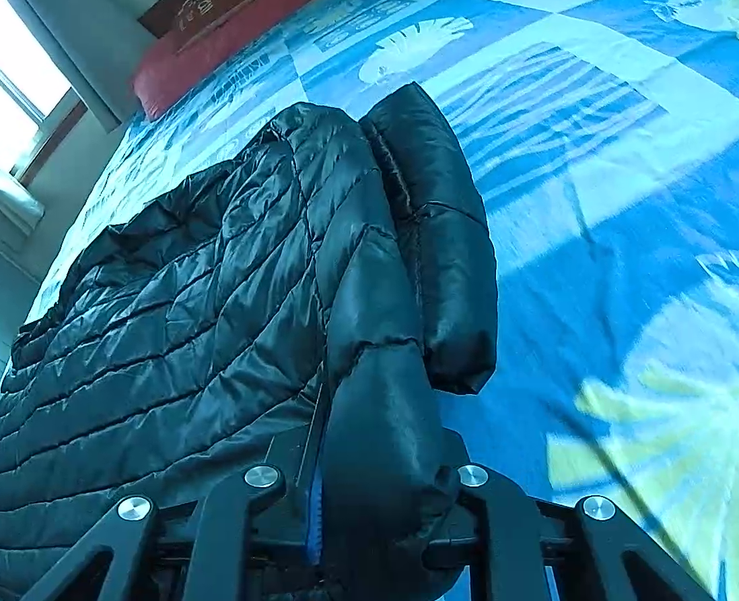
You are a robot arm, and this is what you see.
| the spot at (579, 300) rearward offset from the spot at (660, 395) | 3.6 centimeters |
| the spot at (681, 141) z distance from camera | 15.6 centimeters |
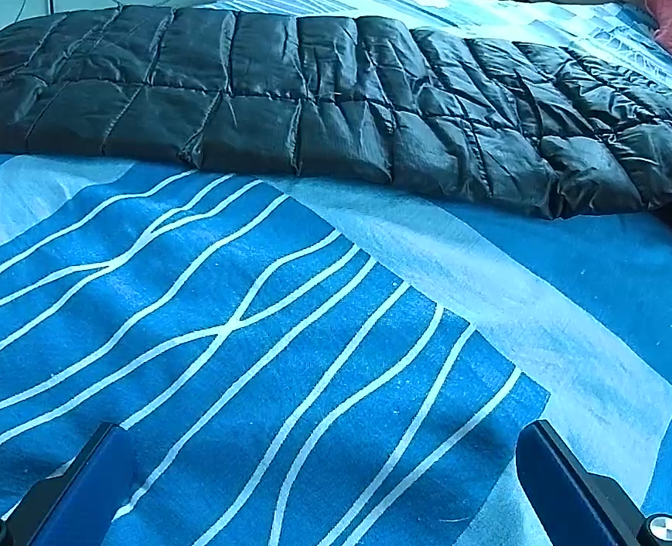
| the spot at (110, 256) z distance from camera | 14.2 centimeters |
